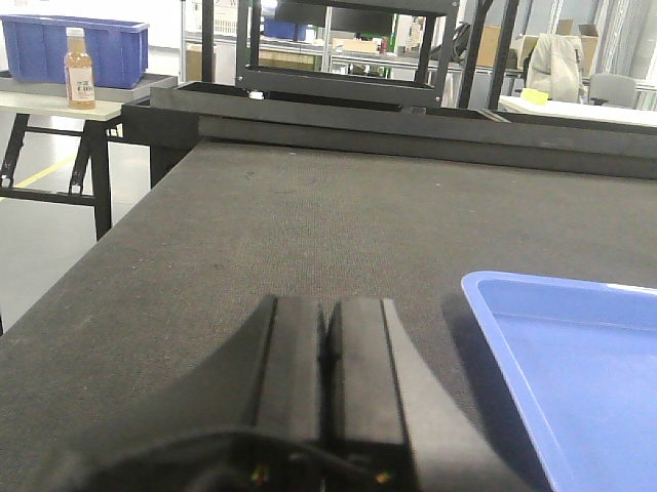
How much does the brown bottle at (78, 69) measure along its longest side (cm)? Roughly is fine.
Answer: 19 centimeters
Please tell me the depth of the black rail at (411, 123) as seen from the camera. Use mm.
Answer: 948 millimeters
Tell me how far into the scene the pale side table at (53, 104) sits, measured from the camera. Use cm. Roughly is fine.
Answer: 119 centimeters
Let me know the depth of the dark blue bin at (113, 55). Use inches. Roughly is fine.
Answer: 50 inches
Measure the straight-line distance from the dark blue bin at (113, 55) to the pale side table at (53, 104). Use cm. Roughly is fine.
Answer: 20 centimeters
